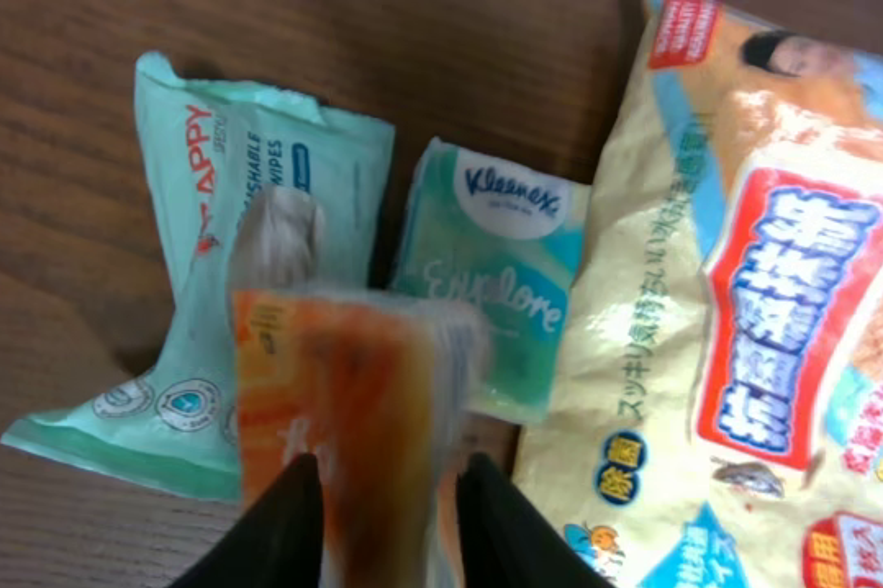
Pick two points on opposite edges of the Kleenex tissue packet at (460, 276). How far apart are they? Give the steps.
Real span ≈ 5.1 cm
Edges: (396, 262), (567, 301)
Span in pixels = sqrt((567 - 396)^2 + (301 - 262)^2) = 175 px
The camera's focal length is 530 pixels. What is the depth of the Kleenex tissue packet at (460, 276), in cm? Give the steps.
Distance from the camera = focal length * real span / span in pixels = 530 * 5.1 / 175 = 15.4 cm
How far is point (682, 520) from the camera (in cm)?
14.3
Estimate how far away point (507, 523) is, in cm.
6.9
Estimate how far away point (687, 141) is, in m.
0.155
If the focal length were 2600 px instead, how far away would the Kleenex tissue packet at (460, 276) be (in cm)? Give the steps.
Distance from the camera = focal length * real span / span in pixels = 2600 * 5.1 / 175 = 75.8 cm
